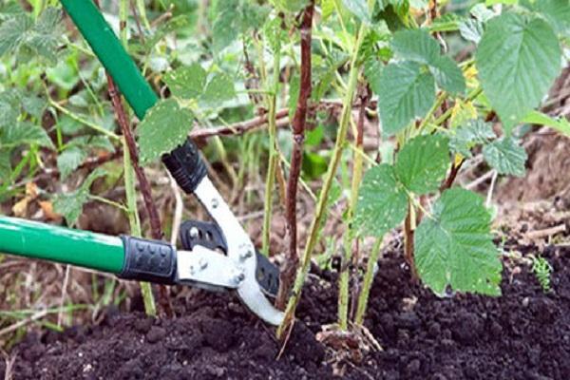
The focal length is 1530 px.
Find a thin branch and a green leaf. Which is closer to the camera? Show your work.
Thin branch: pixel (136, 160), depth: about 193.6 cm
Green leaf: pixel (517, 65), depth: about 145.5 cm
Depths: 145.5 < 193.6
Closer: green leaf
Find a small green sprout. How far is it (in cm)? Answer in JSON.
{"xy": [542, 272], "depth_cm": 200.7}
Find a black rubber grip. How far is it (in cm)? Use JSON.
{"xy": [148, 260], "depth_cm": 175.8}
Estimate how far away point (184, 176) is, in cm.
186.1
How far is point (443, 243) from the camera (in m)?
1.59
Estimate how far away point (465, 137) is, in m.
1.71
